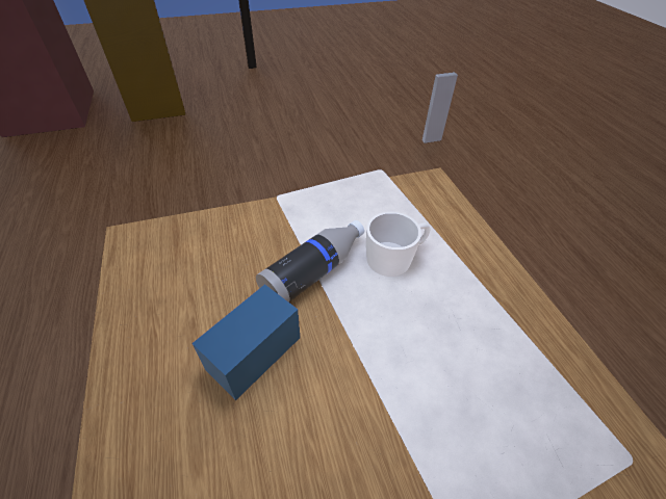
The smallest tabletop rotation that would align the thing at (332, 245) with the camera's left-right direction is 45 degrees.
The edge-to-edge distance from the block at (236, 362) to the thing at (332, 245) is 1.1 cm.
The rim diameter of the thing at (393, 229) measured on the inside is 8.1 cm.
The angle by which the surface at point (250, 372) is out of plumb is 0 degrees.
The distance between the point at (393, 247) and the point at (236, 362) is 29.0 cm.
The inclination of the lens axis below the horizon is 47 degrees.
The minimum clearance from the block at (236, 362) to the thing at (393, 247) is 17.2 cm.
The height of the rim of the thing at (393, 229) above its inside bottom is 6.7 cm.
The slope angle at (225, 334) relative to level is 0 degrees.
